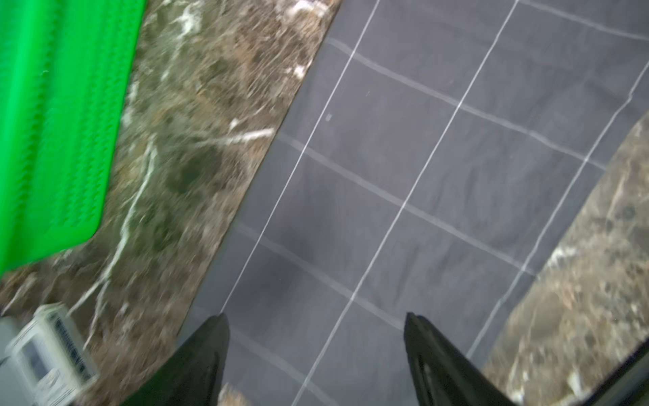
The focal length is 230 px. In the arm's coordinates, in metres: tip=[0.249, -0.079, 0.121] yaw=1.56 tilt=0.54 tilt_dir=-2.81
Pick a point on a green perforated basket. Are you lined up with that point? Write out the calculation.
Green perforated basket: at (66, 41)
Where the gripper would land: (344, 263)
Gap right in the picture ~ -0.197 m
Gap up in the picture ~ 0.163 m
Picture right, in the arm's axes = (cos(yaw), sin(yaw)) = (cos(1.56), sin(1.56)) = (0.011, 1.000)
Picture up, in the arm's axes = (-sin(yaw), cos(yaw)) = (-1.000, 0.011)
Move = gap right * picture right + gap up * picture up = -0.197 * (0.011, 1.000) + 0.163 * (-1.000, 0.011) = (-0.165, -0.195) m
Target = tip + move = (0.249, -0.079) + (-0.165, -0.195) = (0.084, -0.274) m
Distance to move = sqrt((-0.165)**2 + (-0.195)**2) = 0.255 m
Lined up (within 0.02 m)? 0.255 >= 0.02, so no
